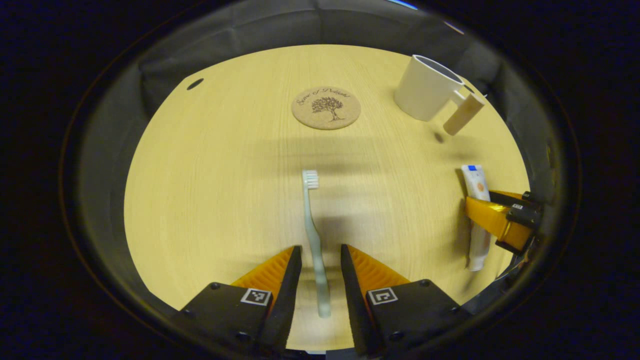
- camera-to-wooden table @ [210, 175] distance (mm): 158
- the pale green toothbrush @ [310, 228]/the round cork coaster @ [326, 108] farther from lens: round cork coaster
- which farther point [235, 283] vs the cup @ [425, 90]: cup @ [425, 90]
